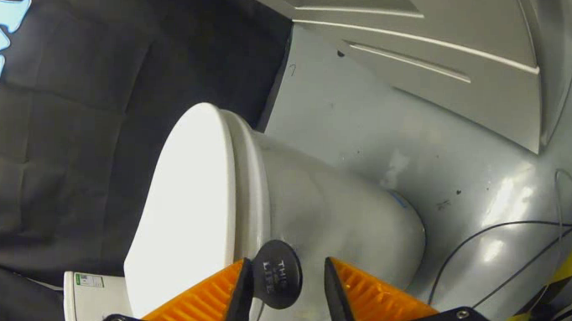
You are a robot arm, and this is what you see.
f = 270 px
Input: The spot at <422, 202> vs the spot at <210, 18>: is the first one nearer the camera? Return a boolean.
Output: true
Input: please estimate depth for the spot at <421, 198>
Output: 0.470 meters
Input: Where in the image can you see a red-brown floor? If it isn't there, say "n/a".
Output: n/a
